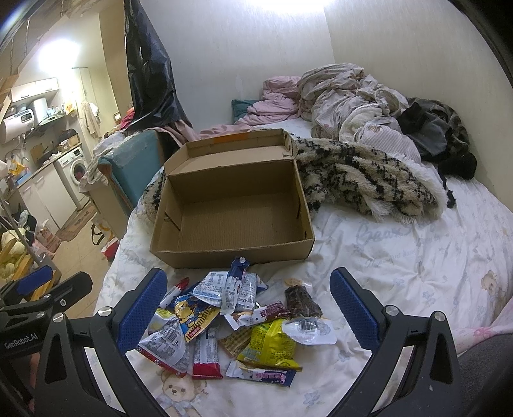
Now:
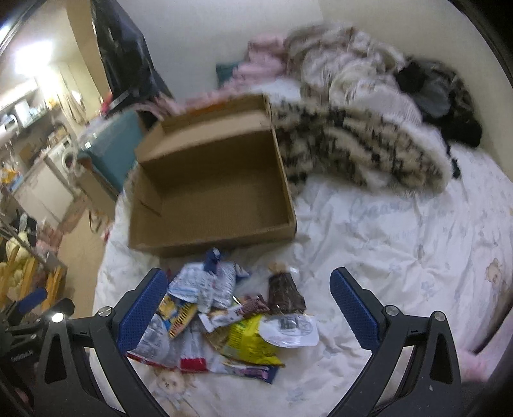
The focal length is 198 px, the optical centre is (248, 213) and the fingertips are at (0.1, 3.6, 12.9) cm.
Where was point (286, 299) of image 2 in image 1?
[303, 306]
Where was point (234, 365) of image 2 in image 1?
[252, 369]
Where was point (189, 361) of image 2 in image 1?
[203, 365]
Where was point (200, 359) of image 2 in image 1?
[215, 364]
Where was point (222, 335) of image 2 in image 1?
[240, 340]
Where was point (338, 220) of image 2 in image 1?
[347, 243]
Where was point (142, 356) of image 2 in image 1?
[157, 356]
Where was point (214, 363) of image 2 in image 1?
[229, 367]
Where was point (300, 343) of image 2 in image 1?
[320, 341]
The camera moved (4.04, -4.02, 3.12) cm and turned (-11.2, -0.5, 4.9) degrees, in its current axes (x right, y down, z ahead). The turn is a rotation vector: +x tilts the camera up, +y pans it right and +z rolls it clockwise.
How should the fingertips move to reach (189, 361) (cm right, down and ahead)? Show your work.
Same point in image 1: (203, 365)
Lens distortion: too large to triangulate
Estimated depth ≈ 21.7 cm
Right of the camera ≈ -8.4 cm
Down from the camera ≈ 21.3 cm
Offset = (right, down, depth) - fingertips = (-8.4, 21.3, 21.7) - (0.1, 3.6, 12.9) = (-8.5, 17.7, 8.8) cm
Between the fingers? no
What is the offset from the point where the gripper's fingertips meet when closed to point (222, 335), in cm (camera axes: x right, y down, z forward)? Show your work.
Same point in image 1: (240, 340)
Lens distortion: significant, but it mostly cancels in the depth
Without the rotation = (240, 340) rotated by (11.2, 0.5, -4.9) degrees = (251, 291)
Parallax in y = 291 - 335 = -44 px
Pixels from centre = 291 - 213 = 78 px
Depth = (focal length * move down - pixels from centre * move ahead) / parallax = (198 * (-4.02) - 78 * 3.12) / (-44) = (-795.96 - 243.36) / (-44) = -1039.32 / (-44) = 23.6 cm
Right of the camera ≈ -3.7 cm
Down from the camera ≈ 17.0 cm
Offset = (right, down, depth) - fingertips = (-3.7, 17.0, 23.6) - (0.1, 3.6, 12.9) = (-3.8, 13.4, 10.7) cm
Between the fingers? no
